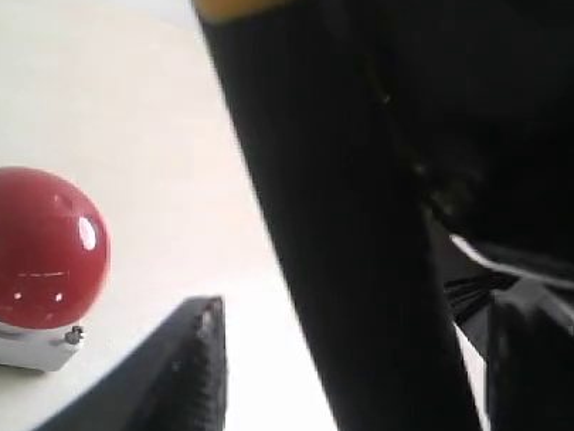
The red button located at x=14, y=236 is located 10.2 inches from the end effector's fingertips.
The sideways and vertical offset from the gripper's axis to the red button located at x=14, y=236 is 6.2 inches left and 3.0 inches down.
